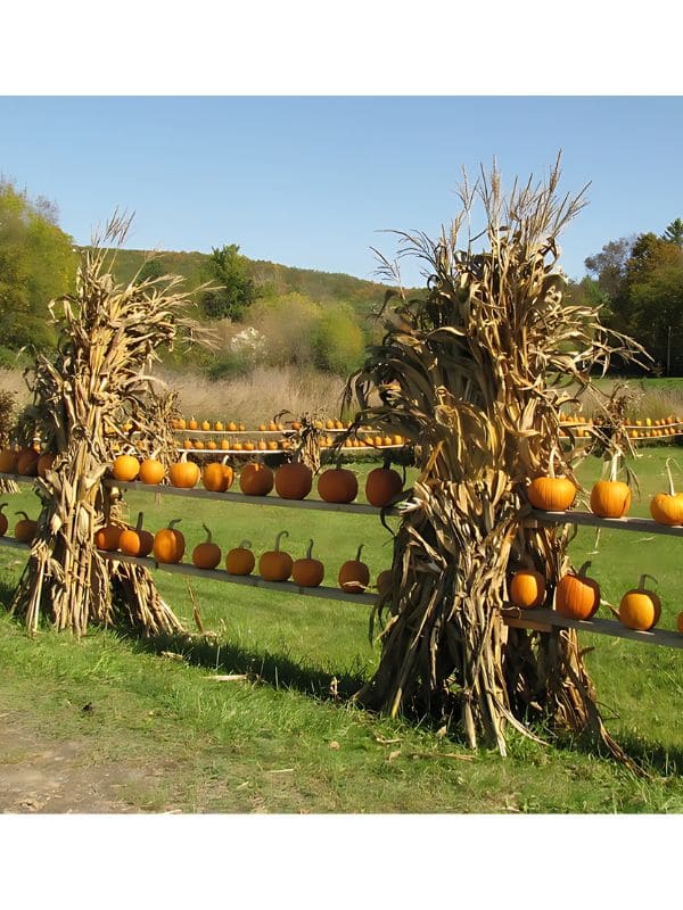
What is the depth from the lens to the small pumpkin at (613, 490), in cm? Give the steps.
Edges: (614, 453), (614, 519)
Physical size parallel to the image plane ≈ 35.3 cm
Size in pixels = 519 − 453 = 66 px
Focal length ≈ 970 px
Depth = focal length × physical size / size in pixels = 970 × 35.3 / 66 = 518.8 cm
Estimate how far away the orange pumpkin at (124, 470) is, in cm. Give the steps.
Edges: (112, 468), (140, 468)
Physical size parallel to the image plane ≈ 21.5 cm
Size in pixels = 140 − 112 = 28 px
Depth = focal length × physical size / size in pixels = 970 × 21.5 / 28 = 744.8 cm
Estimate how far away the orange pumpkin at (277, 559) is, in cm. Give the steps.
Edges: (282, 531), (282, 582)
Physical size parallel to the image plane ≈ 35.7 cm
Size in pixels = 582 − 531 = 51 px
Depth = focal length × physical size / size in pixels = 970 × 35.7 / 51 = 679.0 cm
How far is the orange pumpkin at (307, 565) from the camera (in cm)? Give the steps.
Edges: (310, 539), (310, 588)
Physical size parallel to the image plane ≈ 32.5 cm
Size in pixels = 588 − 539 = 49 px
Depth = focal length × physical size / size in pixels = 970 × 32.5 / 49 = 643.4 cm
